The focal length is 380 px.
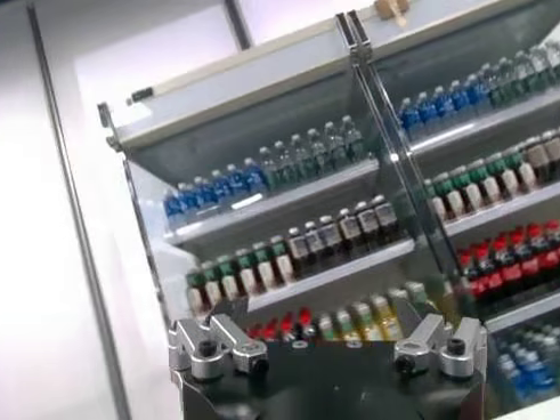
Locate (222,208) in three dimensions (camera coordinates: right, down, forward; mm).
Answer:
(-226, -6, 1516)

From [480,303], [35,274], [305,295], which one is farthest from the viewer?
[35,274]

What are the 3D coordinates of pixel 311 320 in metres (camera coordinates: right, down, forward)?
(0.122, 0.416, 1.415)

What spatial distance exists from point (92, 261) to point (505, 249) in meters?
2.084

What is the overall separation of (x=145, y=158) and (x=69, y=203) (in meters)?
1.073

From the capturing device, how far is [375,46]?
54.65 inches

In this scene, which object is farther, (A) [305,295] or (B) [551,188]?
(A) [305,295]

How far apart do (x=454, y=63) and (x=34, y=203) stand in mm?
2408

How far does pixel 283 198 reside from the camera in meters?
1.482

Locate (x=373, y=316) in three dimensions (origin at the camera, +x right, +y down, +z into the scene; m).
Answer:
(0.344, 0.391, 1.360)

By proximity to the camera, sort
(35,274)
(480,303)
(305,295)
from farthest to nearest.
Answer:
(35,274), (305,295), (480,303)

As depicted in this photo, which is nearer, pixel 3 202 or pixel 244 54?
pixel 244 54

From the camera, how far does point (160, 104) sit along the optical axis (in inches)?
55.66

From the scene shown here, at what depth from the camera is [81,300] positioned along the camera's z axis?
2.134 m

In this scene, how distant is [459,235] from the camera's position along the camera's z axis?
156.7 centimetres

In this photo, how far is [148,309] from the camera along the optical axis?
2.098 metres

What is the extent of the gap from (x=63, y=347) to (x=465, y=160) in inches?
89.62

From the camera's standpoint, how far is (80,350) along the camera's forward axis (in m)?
2.061

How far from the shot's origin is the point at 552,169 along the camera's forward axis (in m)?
1.382

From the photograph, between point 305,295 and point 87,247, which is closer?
point 305,295

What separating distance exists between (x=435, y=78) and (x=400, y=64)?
0.224m

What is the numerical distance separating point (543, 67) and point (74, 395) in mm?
2684

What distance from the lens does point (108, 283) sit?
2156 millimetres
